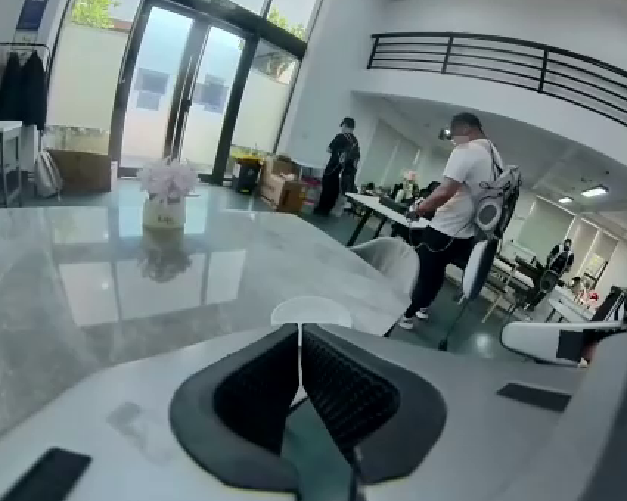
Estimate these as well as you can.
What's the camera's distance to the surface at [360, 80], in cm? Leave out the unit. 348.1
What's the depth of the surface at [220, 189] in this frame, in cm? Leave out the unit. 306.6
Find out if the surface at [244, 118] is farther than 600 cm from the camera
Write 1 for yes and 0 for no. 0
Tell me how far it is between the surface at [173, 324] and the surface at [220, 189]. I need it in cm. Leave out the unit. 315.8
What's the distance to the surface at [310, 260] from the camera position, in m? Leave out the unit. 0.662
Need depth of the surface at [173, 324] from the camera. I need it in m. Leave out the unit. 0.318
